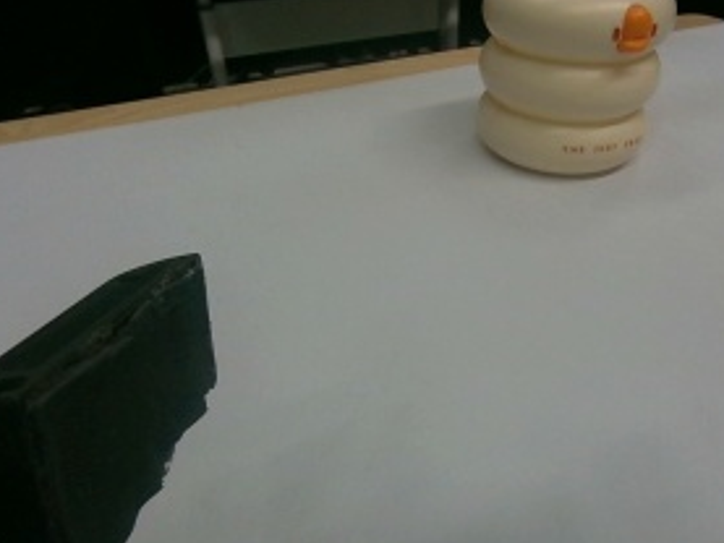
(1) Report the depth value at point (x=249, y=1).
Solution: The camera is 1616 millimetres from point (x=249, y=1).
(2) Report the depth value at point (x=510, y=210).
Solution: The camera is 290 millimetres from point (x=510, y=210).
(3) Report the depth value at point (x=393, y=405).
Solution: The camera is 199 millimetres from point (x=393, y=405).
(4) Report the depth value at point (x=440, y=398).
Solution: The camera is 199 millimetres from point (x=440, y=398).
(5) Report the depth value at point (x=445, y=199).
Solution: The camera is 301 millimetres from point (x=445, y=199).
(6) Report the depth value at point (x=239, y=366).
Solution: The camera is 218 millimetres from point (x=239, y=366).
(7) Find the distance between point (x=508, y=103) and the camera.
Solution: Close to 303 millimetres.
